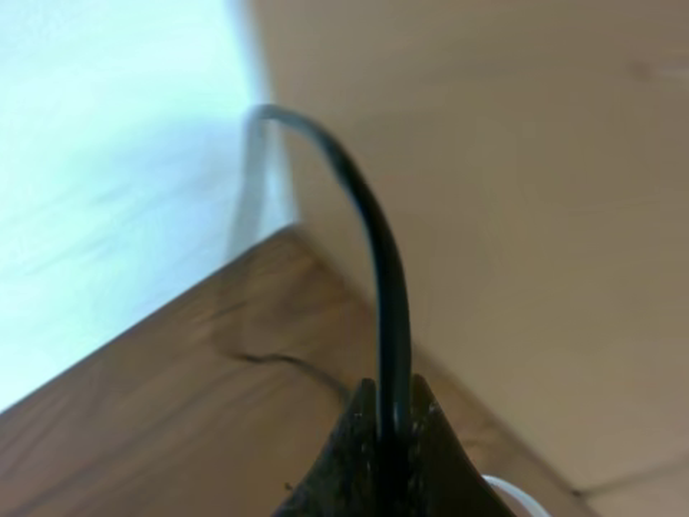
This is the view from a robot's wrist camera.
How much farther away does the surface at (188, 124) sit than the surface at (369, 471)? Give it in mm. Leave out the unit.

325

Measure the straight-line distance from the surface at (185, 66) to the surface at (188, 124). Give it in mm. Leave out the unit.

48

Tell me if the surface at (135, 299) is beyond 190 millimetres from the camera.

yes

Would you say the surface at (127, 101) or the surface at (627, 214) is farther from the camera?

surface at (127, 101)

Looking at this photo, is the surface at (148, 351) or the surface at (185, 66) farther from where the picture was taken?

surface at (148, 351)

